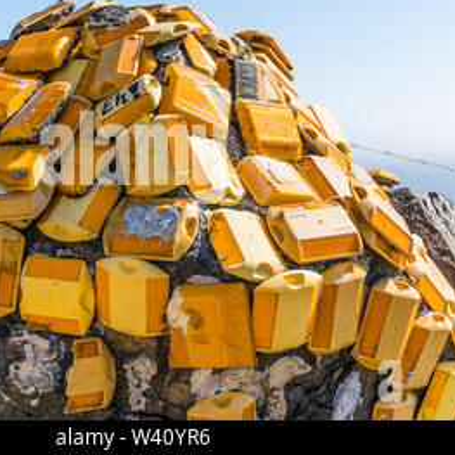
So how far away from us is the orange reflective marker at (x=151, y=229) in this picture, in millimetres? Answer in JSON.
Answer: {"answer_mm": 682}
Pixel (x=199, y=294) is how far from the camera, in millimetres? Answer in JSON.
Answer: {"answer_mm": 668}
How far does pixel (x=414, y=367) lie from the point of view of this shot, in millimetres? Answer in JSON.
Answer: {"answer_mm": 699}
So how far away from us is pixel (x=346, y=339) in this picture, in millimetres? Answer in JSON.
Answer: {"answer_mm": 686}
How far is pixel (x=89, y=97) from where the picture was taken, in millimetres? Answer in JSON.
Answer: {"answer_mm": 762}
Estimate the real-world distance between pixel (x=199, y=294) and the orange reflective marker at (x=151, y=229). [millimetres] Answer in JSON.
Answer: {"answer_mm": 80}
Checking: how far is pixel (x=89, y=97) from pixel (x=346, y=339), in millimetres? Answer in JSON.
Answer: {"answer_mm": 371}
